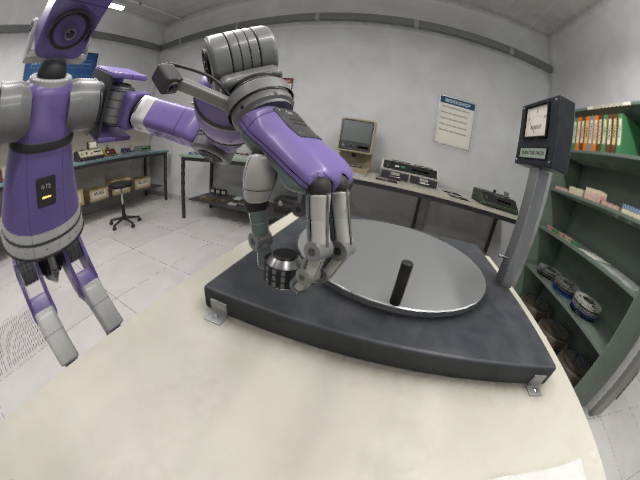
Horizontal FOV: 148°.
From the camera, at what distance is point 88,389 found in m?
0.15

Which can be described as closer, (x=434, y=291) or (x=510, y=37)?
(x=434, y=291)

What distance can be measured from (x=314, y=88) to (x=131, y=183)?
2.52 meters

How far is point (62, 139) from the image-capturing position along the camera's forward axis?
0.28 meters

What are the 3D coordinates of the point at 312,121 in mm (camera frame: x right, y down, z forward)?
(-90, -1427, 2758)

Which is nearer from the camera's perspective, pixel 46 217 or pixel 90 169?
pixel 46 217

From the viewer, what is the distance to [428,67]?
2152mm

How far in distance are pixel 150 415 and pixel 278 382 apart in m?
0.15

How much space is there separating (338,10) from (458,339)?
3512 millimetres

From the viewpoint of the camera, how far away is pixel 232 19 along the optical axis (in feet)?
8.09

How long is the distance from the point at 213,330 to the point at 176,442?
0.16 metres

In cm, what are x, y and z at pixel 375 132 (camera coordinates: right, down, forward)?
(57.8, -112.0, 237.8)

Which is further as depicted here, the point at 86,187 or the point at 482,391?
the point at 86,187

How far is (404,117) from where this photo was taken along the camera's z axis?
2.45 m

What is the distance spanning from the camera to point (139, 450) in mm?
122

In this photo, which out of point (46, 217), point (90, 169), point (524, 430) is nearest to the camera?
point (524, 430)

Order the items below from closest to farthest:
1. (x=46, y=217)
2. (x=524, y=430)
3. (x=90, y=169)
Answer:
1. (x=524, y=430)
2. (x=46, y=217)
3. (x=90, y=169)

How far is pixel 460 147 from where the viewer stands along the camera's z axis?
236.5 cm

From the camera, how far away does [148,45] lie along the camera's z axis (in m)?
2.56

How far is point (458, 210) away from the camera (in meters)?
2.61

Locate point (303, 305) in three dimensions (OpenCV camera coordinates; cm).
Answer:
(-2.2, 8.6, 31.8)

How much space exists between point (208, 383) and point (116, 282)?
200.9cm

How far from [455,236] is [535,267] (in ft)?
3.73
